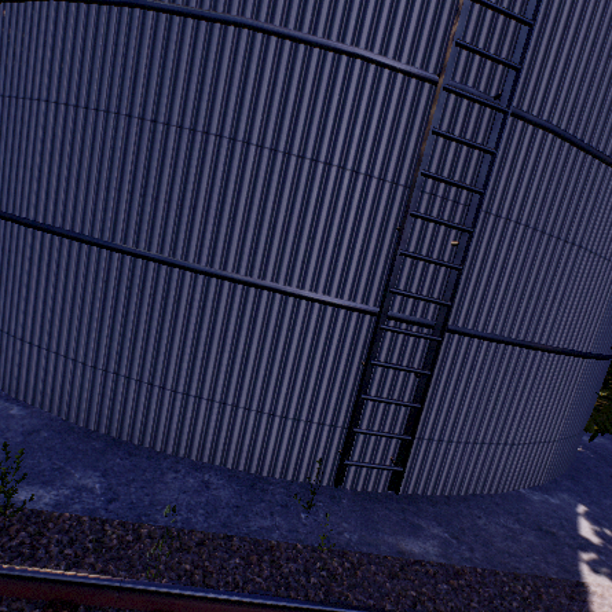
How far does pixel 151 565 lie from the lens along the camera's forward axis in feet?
13.3

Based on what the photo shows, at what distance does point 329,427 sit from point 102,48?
6.04 m

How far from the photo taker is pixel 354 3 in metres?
5.86

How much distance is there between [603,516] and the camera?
740cm

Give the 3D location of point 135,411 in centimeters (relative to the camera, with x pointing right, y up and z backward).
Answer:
(-252, -162, -669)

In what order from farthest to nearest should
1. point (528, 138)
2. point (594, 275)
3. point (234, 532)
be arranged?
point (594, 275) > point (528, 138) > point (234, 532)

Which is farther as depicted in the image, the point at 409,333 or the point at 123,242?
the point at 123,242

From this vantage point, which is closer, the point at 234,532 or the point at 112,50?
the point at 234,532

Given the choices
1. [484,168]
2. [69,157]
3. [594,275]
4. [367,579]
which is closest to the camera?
[367,579]

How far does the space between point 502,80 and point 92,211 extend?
594 centimetres

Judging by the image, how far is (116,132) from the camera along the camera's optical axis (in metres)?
6.53

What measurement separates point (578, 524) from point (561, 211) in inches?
209

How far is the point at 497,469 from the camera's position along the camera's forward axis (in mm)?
7359

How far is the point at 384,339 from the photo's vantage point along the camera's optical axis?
6339 millimetres

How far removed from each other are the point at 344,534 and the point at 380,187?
15.1 feet

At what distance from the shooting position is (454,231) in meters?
6.28

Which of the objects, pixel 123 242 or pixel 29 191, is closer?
pixel 123 242

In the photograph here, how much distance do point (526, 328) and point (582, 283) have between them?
1.43 metres

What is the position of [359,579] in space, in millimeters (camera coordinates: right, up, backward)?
(578, -2945, -4392)

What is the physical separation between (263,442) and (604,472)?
8932 millimetres

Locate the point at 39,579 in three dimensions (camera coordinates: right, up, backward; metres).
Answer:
(-2.13, -2.21, -3.50)

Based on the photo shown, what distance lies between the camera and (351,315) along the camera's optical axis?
6.27 meters

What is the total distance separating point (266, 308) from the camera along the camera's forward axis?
20.6ft
